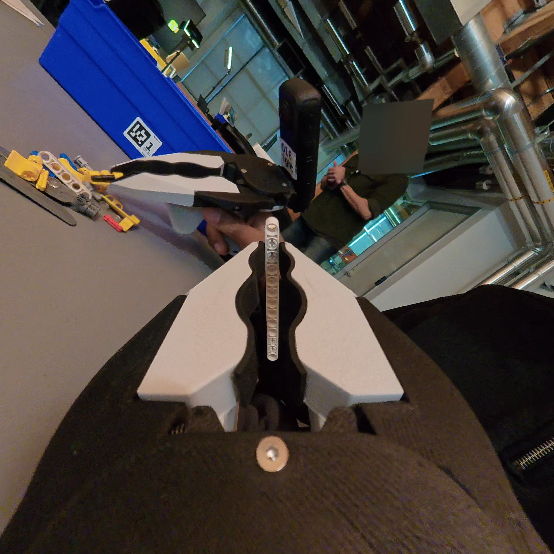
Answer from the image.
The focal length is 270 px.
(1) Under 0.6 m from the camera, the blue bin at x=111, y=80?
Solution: yes
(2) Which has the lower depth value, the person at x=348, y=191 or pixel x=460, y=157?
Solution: the person at x=348, y=191
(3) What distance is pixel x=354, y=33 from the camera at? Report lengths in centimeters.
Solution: 365.6 cm
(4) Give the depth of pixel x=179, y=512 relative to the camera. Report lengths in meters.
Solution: 0.044 m
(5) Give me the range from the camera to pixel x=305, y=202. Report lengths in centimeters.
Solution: 29.5 cm
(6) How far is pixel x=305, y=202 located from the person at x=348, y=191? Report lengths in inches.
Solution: 56.7 in
